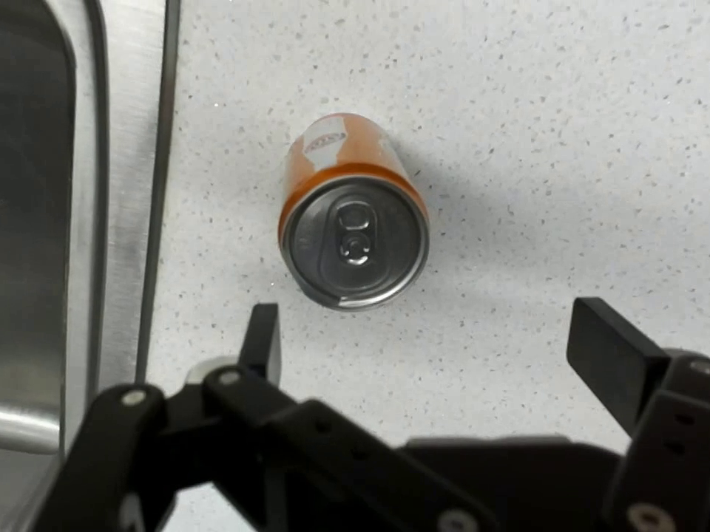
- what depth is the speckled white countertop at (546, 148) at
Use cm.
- 29.2 cm.
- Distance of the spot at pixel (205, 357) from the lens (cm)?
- 33.6 cm.
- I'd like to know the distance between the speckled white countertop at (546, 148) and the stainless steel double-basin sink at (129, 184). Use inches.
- 8.7 in.
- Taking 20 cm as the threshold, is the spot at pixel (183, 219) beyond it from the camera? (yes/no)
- Yes.
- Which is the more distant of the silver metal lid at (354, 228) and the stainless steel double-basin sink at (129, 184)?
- The stainless steel double-basin sink.
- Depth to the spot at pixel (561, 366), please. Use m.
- 0.353 m.
